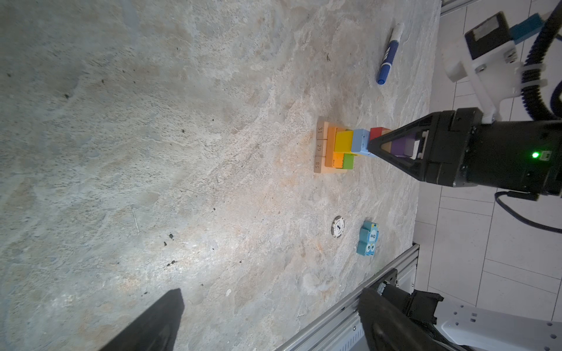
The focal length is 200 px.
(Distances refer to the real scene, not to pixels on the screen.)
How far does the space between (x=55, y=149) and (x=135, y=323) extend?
0.149m

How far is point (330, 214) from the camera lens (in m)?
0.365

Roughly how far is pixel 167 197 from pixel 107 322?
0.374ft

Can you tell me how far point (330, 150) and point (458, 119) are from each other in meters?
0.145

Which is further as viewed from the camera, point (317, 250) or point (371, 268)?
point (371, 268)

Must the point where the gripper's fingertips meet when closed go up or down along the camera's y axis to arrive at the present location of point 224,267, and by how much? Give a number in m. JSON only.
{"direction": "down", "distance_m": 0.041}

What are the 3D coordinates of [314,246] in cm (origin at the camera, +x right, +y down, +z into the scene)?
(7.6, 9.8, 34.6)

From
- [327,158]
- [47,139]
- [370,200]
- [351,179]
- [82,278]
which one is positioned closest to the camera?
[47,139]

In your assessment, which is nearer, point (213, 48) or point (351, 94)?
point (213, 48)

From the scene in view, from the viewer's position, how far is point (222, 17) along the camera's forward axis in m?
0.204

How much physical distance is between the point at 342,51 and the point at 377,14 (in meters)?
0.137

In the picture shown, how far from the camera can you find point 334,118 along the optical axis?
337mm

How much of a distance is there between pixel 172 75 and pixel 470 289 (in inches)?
37.16

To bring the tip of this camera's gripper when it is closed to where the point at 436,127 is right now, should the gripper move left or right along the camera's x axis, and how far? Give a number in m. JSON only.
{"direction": "right", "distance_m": 0.166}

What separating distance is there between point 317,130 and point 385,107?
9.52 inches

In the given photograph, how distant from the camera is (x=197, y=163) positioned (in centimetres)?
20.7

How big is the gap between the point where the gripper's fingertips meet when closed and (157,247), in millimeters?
148

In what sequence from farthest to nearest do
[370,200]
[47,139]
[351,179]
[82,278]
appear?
[370,200] → [351,179] → [82,278] → [47,139]

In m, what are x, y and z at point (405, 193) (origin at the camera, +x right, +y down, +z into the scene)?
(0.404, 0.018, 0.589)

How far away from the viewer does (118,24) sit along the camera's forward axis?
0.512 ft

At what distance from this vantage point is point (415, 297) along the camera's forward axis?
0.457m

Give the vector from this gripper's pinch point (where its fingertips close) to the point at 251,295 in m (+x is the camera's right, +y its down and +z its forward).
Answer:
(-0.027, 0.090, 0.179)

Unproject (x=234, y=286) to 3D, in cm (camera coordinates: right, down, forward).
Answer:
(-4.7, 12.0, 25.4)

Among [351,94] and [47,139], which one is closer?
[47,139]

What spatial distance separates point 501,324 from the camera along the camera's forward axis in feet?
1.074

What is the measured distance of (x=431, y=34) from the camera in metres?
0.556

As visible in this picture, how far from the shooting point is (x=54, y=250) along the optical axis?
149mm
